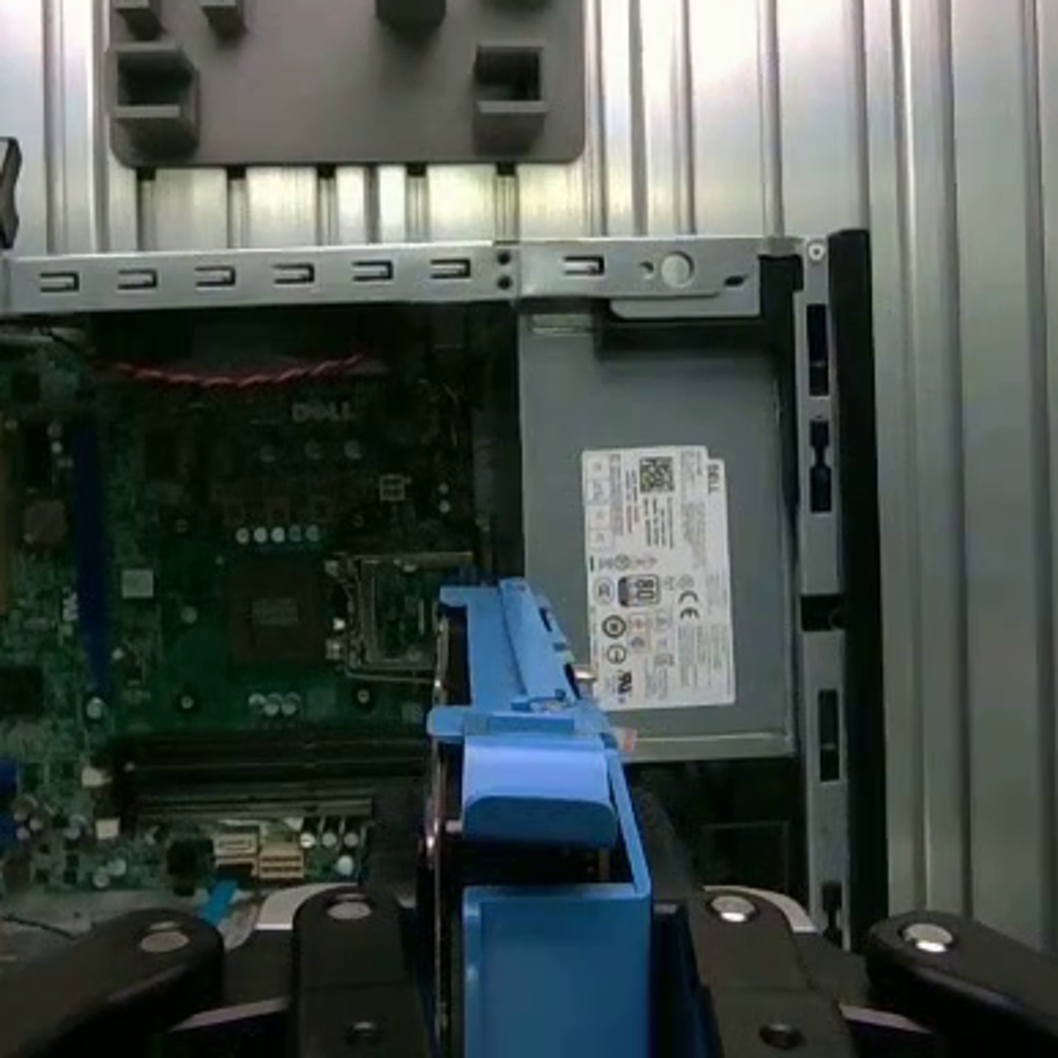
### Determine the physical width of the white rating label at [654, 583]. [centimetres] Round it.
4

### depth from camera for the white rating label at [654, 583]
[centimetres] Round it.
32

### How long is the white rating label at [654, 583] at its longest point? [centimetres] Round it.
8

